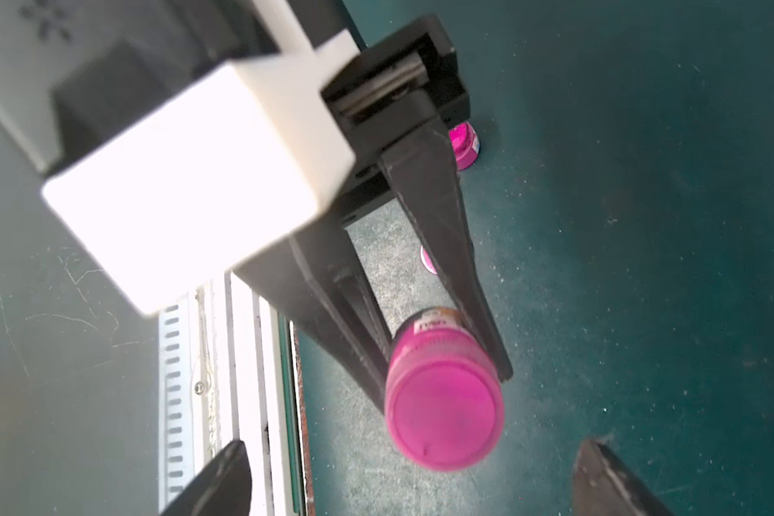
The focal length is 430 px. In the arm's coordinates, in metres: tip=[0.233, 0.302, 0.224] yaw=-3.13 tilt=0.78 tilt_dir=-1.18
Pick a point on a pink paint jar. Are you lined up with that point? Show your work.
Pink paint jar: at (441, 397)
Spot straight below the gripper: (431, 446)
Error right in the picture ≈ 0.003 m
Error up in the picture ≈ 0.011 m
Picture right, in the arm's axes = (cos(yaw), sin(yaw)) = (cos(-3.13), sin(-3.13)) = (-1.000, -0.012)
Picture up, in the arm's axes = (-sin(yaw), cos(yaw)) = (0.012, -1.000)
Move = error right · picture right + error up · picture up = 0.003 · (-1.000, -0.012) + 0.011 · (0.012, -1.000) = (-0.003, -0.011) m
Target = tip + move = (0.233, 0.302) + (-0.003, -0.011) = (0.230, 0.291) m
Distance to move = √((-0.003)² + (-0.011)²) = 0.011 m
Lined up (within 0.02 m)? 0.011 < 0.02, so yes
